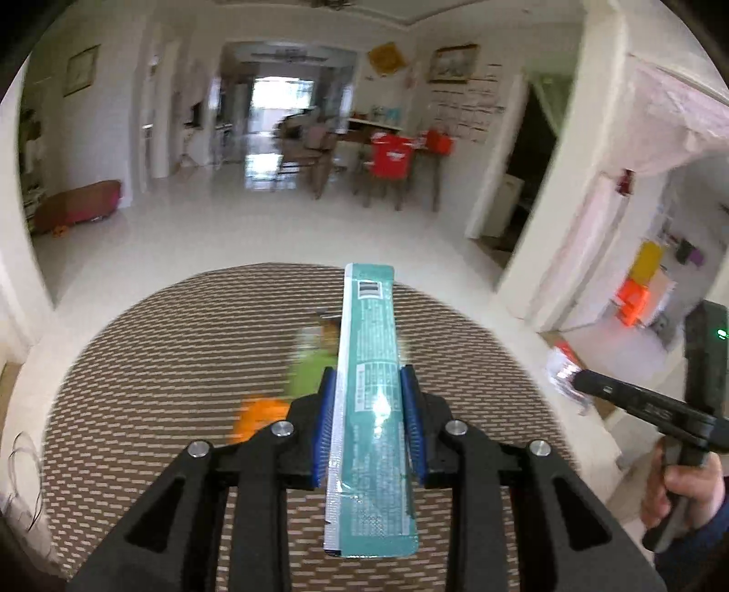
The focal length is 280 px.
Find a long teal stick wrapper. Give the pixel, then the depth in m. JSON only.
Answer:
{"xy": [371, 364], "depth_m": 0.127}

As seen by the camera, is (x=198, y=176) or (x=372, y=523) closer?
(x=372, y=523)

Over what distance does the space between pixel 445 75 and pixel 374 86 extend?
1.330 m

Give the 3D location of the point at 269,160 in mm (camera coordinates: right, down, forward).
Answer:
(-1534, -2309, 3934)

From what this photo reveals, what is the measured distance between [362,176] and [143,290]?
320.9cm

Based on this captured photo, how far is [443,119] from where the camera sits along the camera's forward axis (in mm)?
3160

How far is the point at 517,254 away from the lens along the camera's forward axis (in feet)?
6.325

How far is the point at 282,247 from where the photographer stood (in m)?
2.069

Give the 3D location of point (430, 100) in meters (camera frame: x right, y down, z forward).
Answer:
(0.984, -3.044, 3.324)

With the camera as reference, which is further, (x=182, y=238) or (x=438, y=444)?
(x=182, y=238)

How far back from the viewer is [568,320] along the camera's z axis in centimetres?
193.6

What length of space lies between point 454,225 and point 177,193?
3451 mm

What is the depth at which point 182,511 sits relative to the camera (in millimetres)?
49

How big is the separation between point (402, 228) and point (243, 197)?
1783 millimetres

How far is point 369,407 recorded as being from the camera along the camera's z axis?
0.112 meters

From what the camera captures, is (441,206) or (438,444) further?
(441,206)

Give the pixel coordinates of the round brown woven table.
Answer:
(160, 364)

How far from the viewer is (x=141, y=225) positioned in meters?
1.948

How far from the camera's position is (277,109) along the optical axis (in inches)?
162.33
